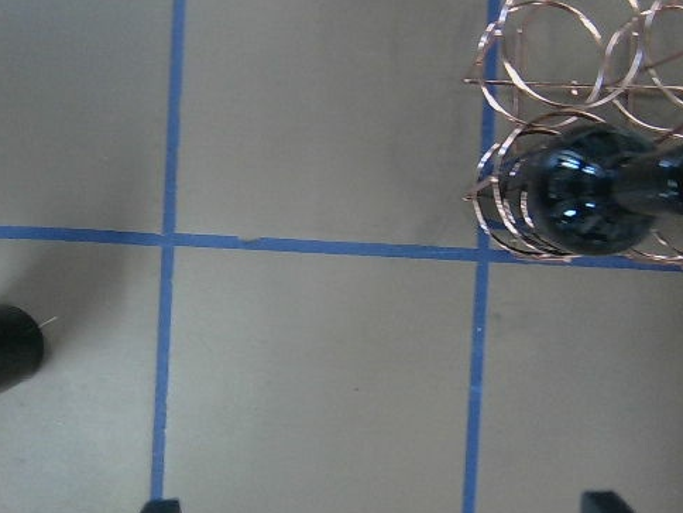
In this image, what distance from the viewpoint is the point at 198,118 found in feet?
1.65

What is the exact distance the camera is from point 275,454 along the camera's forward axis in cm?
50.7

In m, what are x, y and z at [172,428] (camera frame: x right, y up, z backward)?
(-0.132, -0.135, -0.507)

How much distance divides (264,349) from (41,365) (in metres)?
0.18

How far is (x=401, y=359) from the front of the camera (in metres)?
0.51

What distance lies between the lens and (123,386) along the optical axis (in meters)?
0.51

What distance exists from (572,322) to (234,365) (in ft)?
0.86

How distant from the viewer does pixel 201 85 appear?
504 mm

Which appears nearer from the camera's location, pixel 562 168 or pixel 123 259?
pixel 562 168

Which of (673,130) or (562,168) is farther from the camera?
(673,130)

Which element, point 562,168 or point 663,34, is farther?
point 663,34

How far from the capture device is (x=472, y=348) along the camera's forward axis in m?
0.51

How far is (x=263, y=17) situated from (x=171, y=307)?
23.5 centimetres

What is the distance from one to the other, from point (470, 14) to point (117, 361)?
382 mm

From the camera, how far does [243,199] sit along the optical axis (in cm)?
50.5

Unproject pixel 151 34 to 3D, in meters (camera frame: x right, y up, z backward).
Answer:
(-0.146, 0.171, -0.503)

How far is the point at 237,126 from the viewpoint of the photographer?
50.4 centimetres

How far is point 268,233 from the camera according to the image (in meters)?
0.51

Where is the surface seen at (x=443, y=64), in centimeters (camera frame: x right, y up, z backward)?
(7.8, 14.7, -50.4)

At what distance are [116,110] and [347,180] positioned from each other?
187 mm

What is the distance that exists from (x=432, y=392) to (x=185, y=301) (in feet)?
0.67
